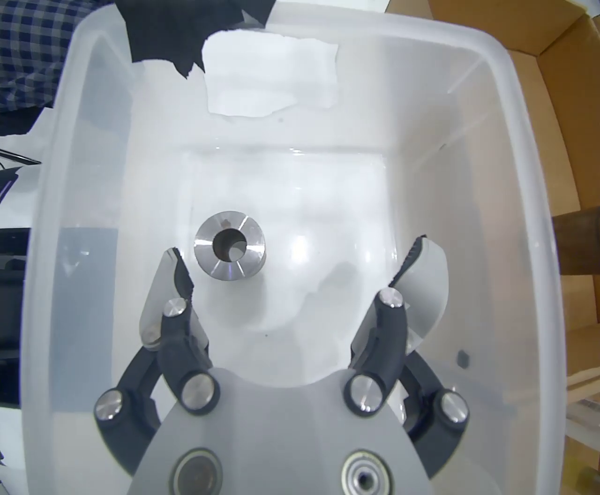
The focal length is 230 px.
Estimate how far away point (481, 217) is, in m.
0.11
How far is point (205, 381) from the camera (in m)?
0.06
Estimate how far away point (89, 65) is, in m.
0.09
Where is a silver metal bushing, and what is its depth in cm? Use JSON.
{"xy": [230, 250], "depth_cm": 13.0}
